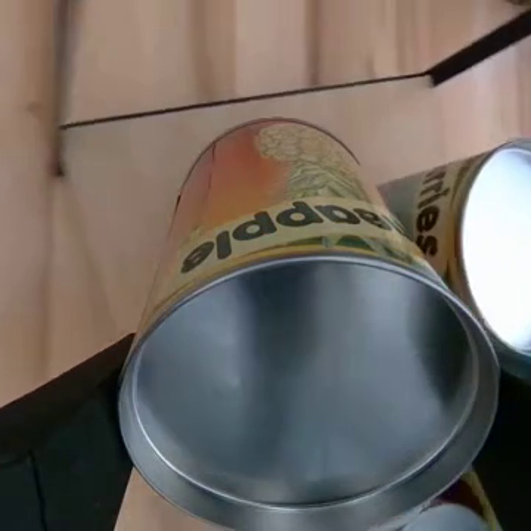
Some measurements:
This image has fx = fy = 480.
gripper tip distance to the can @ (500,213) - 3.6 inches
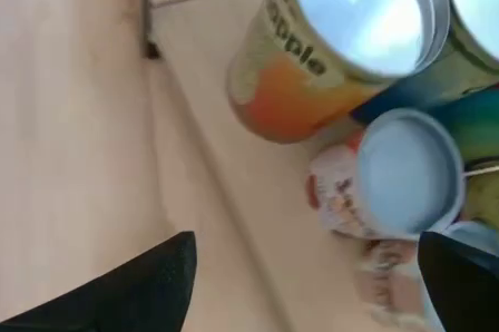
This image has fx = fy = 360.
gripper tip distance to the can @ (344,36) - 3.0 inches
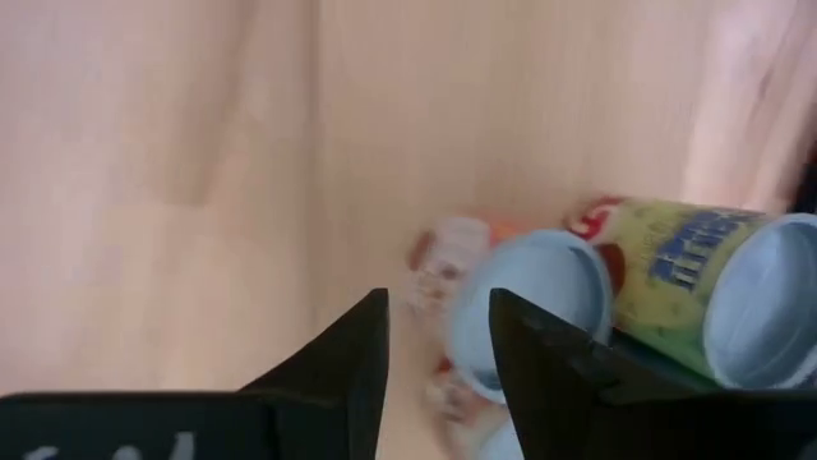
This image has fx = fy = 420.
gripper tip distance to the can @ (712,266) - 3.6 inches
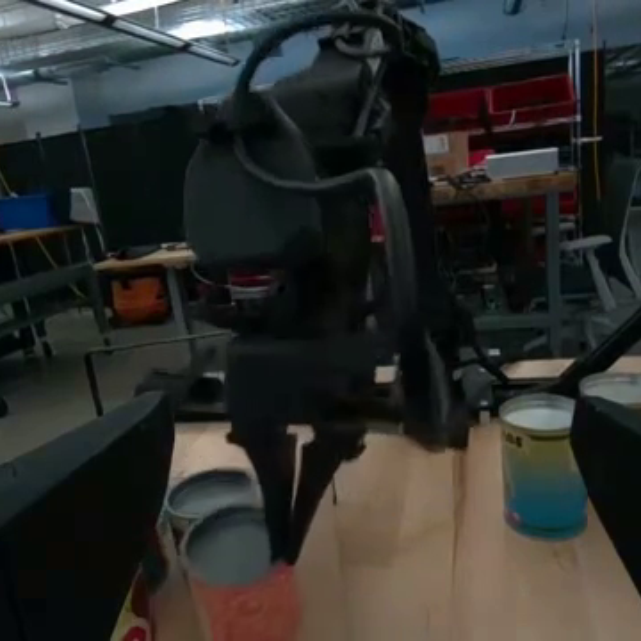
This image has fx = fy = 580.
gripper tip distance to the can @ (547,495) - 15.4 inches
